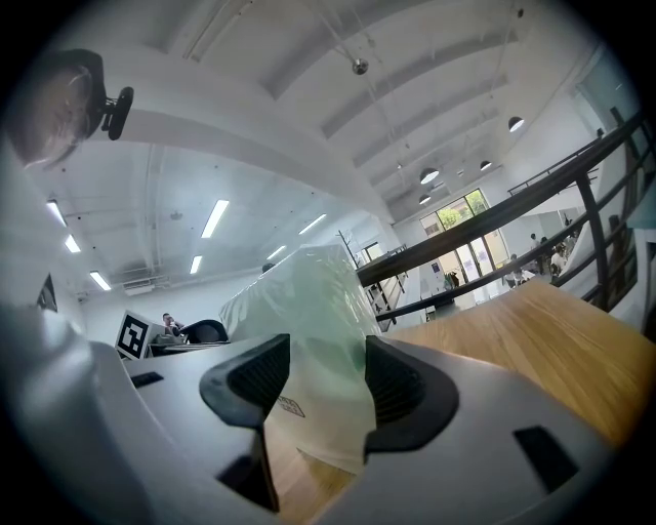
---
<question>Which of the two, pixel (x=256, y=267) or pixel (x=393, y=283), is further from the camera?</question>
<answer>Pixel (x=256, y=267).</answer>
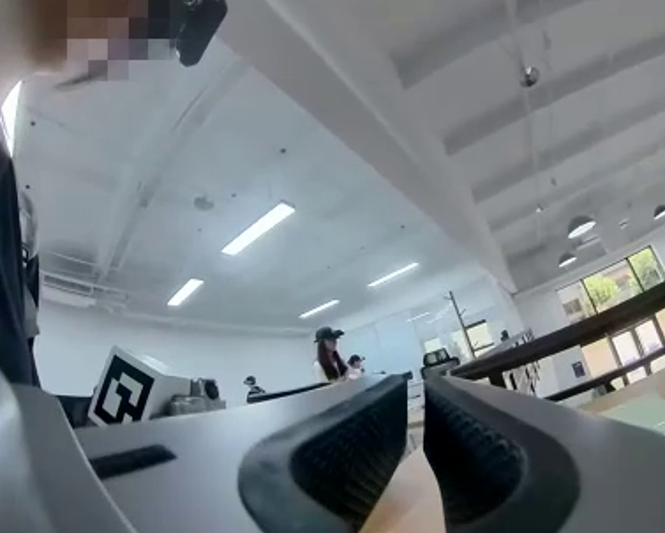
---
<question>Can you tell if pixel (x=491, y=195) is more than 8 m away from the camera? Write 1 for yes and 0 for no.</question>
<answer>0</answer>
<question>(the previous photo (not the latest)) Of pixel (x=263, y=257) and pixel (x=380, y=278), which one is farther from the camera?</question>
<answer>Pixel (x=263, y=257).</answer>
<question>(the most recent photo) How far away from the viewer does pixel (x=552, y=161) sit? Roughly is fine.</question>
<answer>3.5 m.</answer>
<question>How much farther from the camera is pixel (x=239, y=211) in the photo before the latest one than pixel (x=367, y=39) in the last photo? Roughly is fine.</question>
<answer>2.0 m.</answer>
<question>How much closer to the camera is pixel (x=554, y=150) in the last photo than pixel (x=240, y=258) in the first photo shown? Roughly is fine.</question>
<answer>3.1 m.</answer>
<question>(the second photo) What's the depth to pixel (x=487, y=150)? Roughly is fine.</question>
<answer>3.5 m.</answer>
